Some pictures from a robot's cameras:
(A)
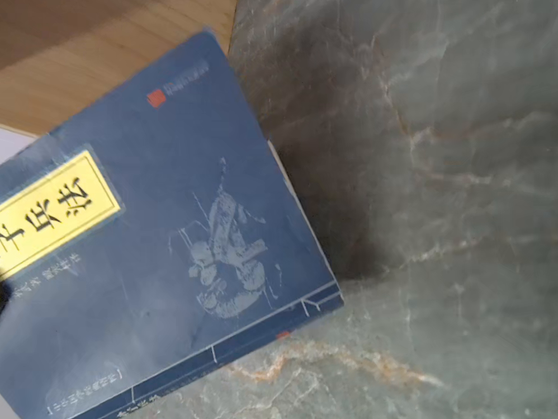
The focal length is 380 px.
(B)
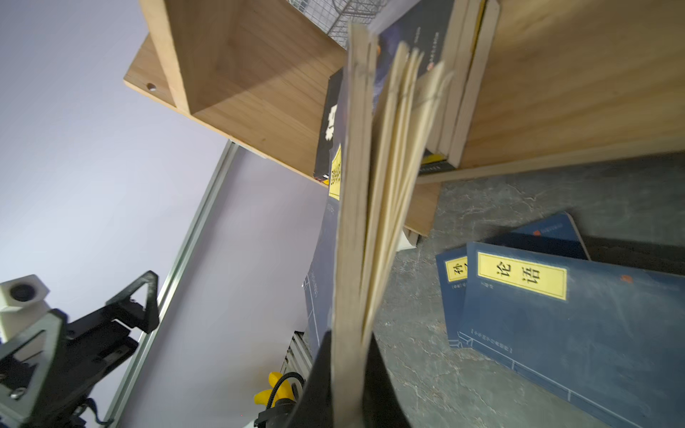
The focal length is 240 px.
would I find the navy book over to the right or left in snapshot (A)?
left
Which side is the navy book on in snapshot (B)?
right
